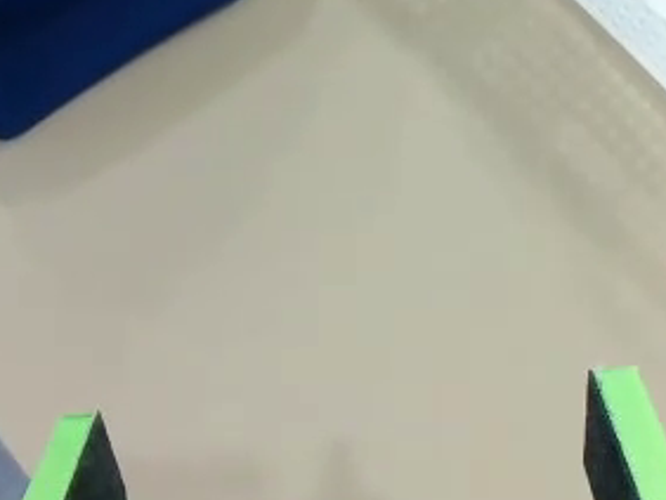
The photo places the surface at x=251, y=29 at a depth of 49.1 centimeters.
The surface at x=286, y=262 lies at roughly 46.0 centimeters from the camera.
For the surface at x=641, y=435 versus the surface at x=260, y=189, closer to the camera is the surface at x=641, y=435.
